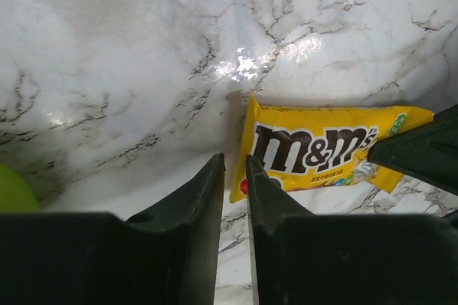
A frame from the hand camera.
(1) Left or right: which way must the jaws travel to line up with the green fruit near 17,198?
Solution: Left
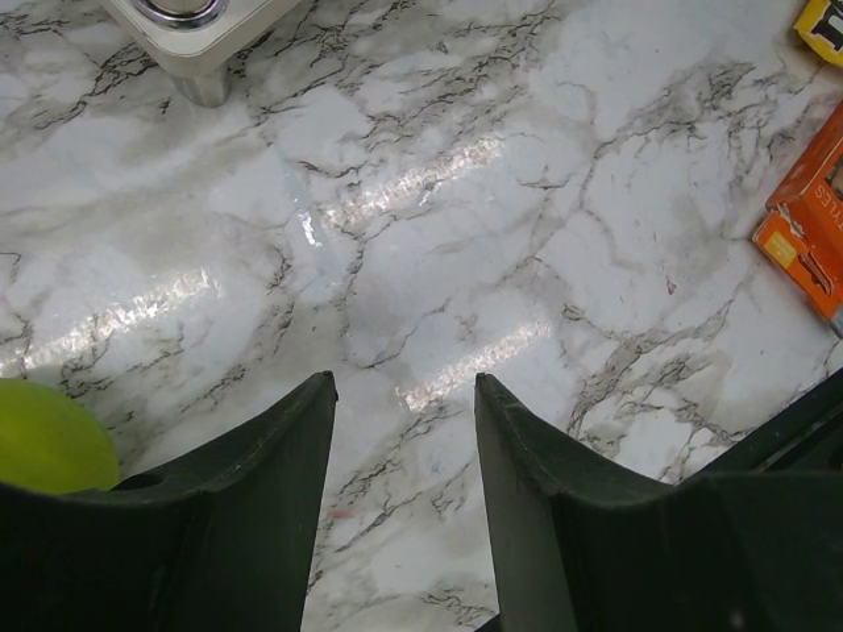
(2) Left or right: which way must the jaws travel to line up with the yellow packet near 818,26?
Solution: Right
